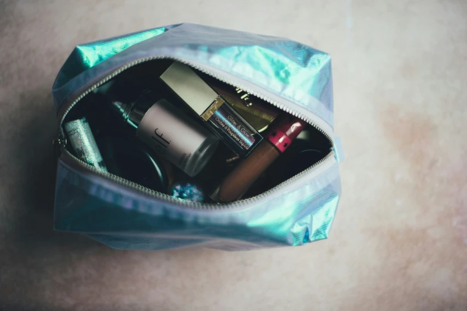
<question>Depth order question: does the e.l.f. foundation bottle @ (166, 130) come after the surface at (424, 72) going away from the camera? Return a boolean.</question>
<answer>False</answer>
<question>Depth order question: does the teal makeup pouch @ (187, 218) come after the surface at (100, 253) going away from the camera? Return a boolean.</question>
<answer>False</answer>
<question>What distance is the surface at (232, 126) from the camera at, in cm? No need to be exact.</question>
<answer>27 centimeters.</answer>
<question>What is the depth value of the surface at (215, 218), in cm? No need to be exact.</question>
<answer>25 centimeters.</answer>
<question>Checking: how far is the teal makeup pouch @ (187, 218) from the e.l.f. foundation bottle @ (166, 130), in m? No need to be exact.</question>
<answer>0.06 meters.</answer>
